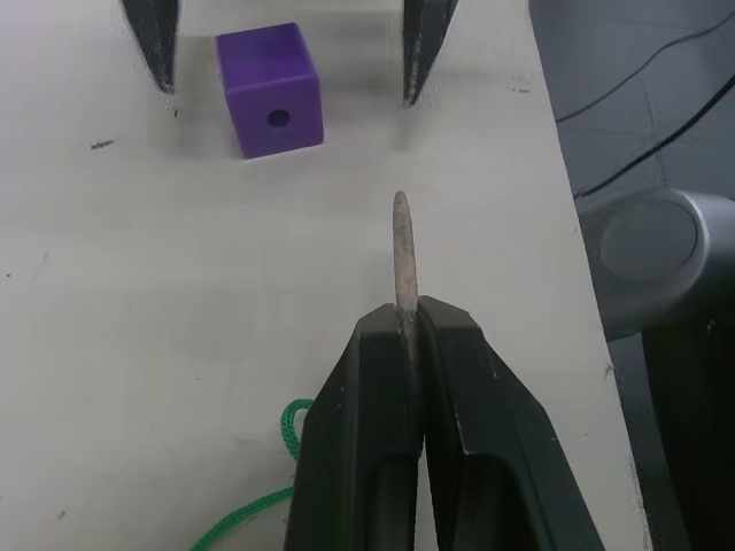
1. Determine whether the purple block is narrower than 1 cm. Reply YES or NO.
NO
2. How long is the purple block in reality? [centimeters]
Looks like 3.8 cm.
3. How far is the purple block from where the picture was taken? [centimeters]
That's 13.5 cm.
